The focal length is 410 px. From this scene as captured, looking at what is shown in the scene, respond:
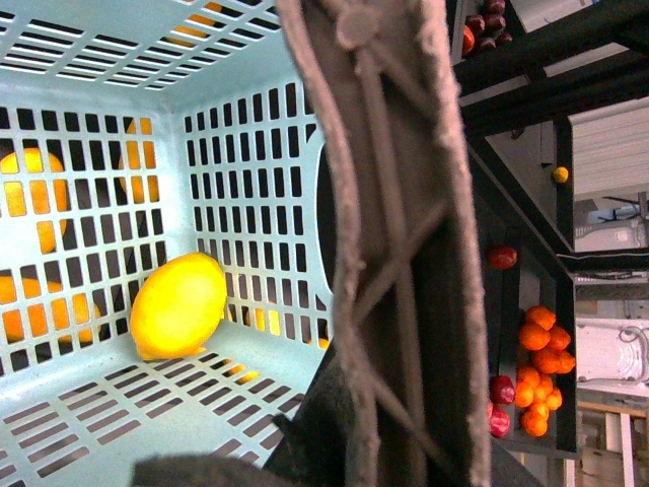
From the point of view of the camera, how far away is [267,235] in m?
0.309

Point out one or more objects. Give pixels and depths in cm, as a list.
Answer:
- lemon (177, 305): 30.3 cm

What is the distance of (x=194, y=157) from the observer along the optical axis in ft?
1.091

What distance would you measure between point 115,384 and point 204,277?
97 millimetres

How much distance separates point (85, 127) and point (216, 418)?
0.712ft

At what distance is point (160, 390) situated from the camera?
0.908ft

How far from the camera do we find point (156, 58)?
25.0cm

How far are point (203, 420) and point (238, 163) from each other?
180 millimetres

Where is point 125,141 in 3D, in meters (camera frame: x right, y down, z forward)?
(-0.151, -0.081, 0.305)

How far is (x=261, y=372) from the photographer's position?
0.300 m

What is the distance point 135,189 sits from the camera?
1.035 feet

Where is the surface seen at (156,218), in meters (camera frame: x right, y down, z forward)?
(-0.137, -0.025, 0.331)

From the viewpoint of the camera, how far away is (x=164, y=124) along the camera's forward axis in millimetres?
328

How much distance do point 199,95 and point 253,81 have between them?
52 mm

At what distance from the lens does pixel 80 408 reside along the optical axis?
10.14 inches
